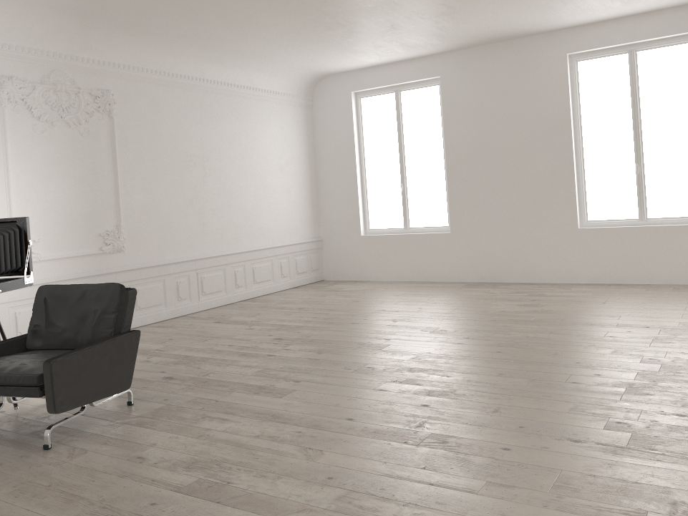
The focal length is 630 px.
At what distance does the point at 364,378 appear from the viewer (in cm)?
531

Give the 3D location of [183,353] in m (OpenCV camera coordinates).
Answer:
(-1.68, 0.99, 6.71)

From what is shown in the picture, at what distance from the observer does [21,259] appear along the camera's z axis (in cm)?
537

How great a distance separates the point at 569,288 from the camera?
360 inches

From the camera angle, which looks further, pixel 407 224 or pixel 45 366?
pixel 407 224

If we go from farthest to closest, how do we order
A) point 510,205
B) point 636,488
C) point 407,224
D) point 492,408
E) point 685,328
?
1. point 407,224
2. point 510,205
3. point 685,328
4. point 492,408
5. point 636,488

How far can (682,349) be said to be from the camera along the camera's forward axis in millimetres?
5534

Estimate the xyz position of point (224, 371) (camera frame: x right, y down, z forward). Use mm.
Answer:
(-1090, 1025, 5871)

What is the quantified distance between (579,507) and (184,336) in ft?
17.9

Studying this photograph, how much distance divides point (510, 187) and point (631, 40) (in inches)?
107

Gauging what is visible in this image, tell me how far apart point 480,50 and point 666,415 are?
7.31m

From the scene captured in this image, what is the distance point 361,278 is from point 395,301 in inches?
103

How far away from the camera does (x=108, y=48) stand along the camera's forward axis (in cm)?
787

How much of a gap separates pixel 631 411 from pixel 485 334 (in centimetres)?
250

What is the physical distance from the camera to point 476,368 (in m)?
5.40

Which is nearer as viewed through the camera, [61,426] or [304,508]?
[304,508]

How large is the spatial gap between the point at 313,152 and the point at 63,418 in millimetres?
7861

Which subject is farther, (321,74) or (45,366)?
(321,74)

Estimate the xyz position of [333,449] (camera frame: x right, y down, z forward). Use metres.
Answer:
(-0.06, 1.14, 3.87)

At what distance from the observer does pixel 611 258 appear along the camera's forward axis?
30.5 feet

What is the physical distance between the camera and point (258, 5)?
7.15m

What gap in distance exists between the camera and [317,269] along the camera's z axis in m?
11.9

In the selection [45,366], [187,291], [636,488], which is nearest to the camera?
[636,488]
